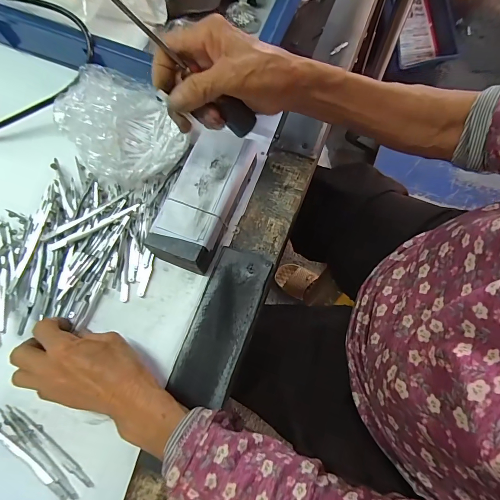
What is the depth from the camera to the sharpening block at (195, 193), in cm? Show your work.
Edges: (232, 134), (171, 264)
True size parallel to the image plane ≈ 15.6 cm
Size in the image = √((232 − 171)² + (264 − 134)²) = 144 px
Focal length ≈ 320 px
Distance = focal length × true size / size in the image = 320 × 15.6 / 144 = 34.7 cm
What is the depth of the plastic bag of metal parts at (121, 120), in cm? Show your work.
Edges: (81, 67), (159, 175)
True size parallel to the image plane ≈ 15.2 cm
Size in the image = √((159 − 81)² + (175 − 67)²) = 133 px
Distance = focal length × true size / size in the image = 320 × 15.2 / 133 = 36.6 cm
